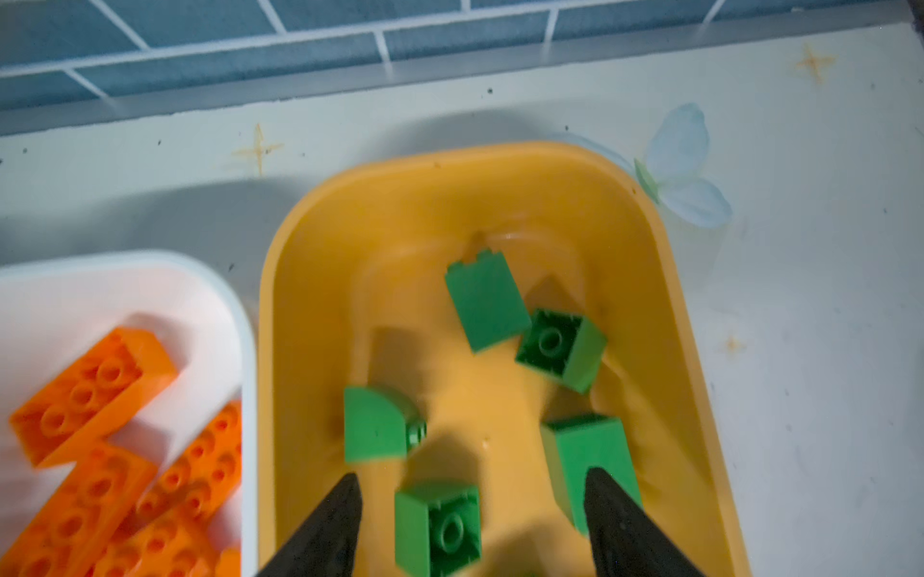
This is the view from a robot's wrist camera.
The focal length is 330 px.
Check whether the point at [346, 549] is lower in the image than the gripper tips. Yes.
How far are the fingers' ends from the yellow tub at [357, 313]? Approx. 11.7 centimetres.
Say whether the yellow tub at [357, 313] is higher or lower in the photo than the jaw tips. Higher.
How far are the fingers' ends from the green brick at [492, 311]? Approx. 7.9 centimetres.
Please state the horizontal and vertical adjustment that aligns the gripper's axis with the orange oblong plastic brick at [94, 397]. Left: 18.5 centimetres / down: 2.6 centimetres.
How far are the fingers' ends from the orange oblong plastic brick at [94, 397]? Approx. 19.7 centimetres.
